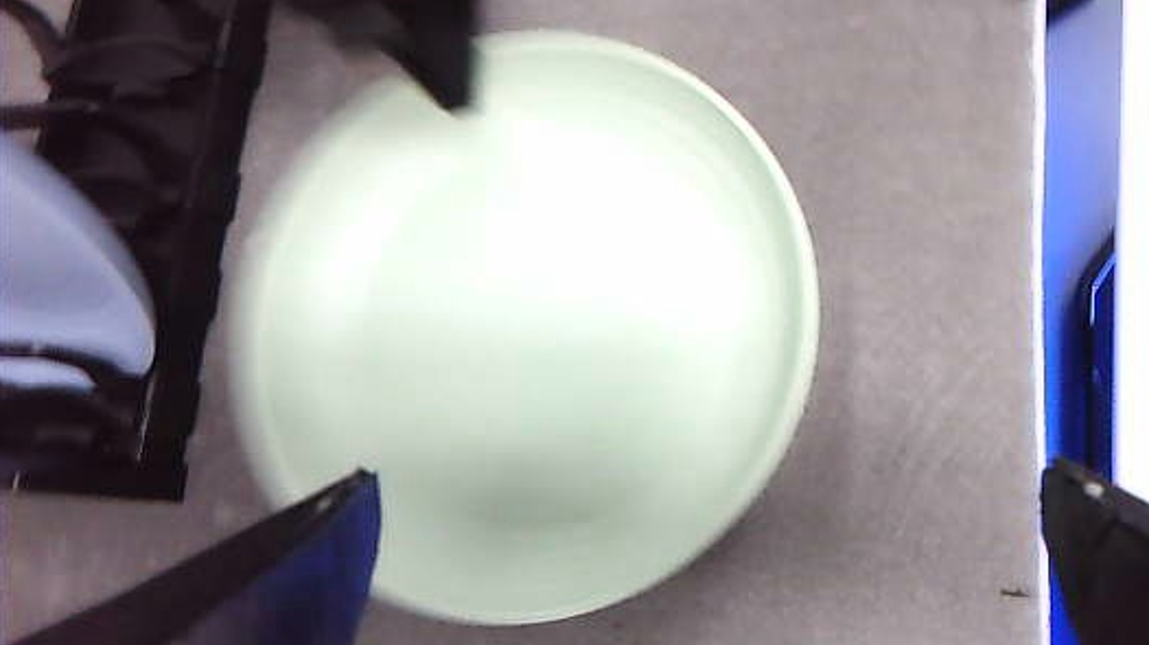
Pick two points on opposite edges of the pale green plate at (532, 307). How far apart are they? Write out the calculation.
Physical span ≈ 20.3 cm
Opposite edges: (329, 128), (727, 526)
Span in the image = sqrt((727 - 329)^2 + (526 - 128)^2) = 563 px
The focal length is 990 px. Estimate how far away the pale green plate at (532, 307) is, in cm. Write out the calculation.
Distance = focal length * physical span / span in the image = 990 * 20.3 / 563 = 35.7 cm
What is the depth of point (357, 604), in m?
0.123
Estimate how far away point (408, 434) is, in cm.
36.3
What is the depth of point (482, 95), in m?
0.362
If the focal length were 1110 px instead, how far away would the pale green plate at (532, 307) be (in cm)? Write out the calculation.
Distance = focal length * physical span / span in the image = 1110 * 20.3 / 563 = 40.0 cm
